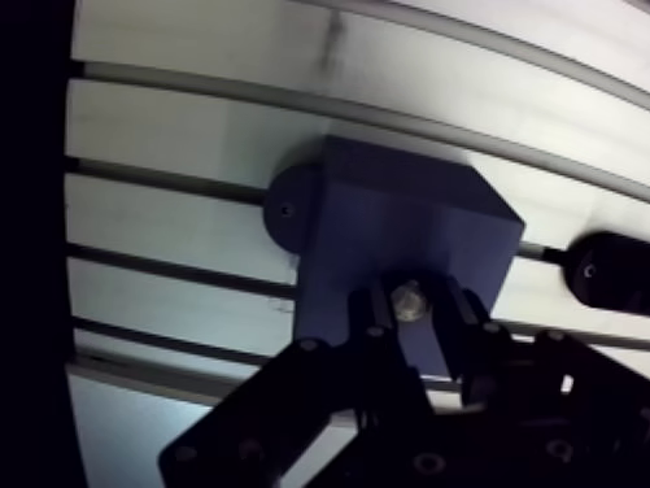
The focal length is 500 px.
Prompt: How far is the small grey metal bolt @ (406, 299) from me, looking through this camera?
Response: 6.9in

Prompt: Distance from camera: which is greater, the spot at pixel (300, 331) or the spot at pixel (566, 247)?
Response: The spot at pixel (566, 247)

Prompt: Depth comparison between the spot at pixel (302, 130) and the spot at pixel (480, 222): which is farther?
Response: The spot at pixel (302, 130)

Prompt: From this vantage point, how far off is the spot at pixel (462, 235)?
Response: 6.8in

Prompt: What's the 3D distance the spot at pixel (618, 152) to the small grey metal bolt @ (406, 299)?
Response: 6.1in

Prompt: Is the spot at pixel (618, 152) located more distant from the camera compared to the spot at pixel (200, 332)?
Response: No

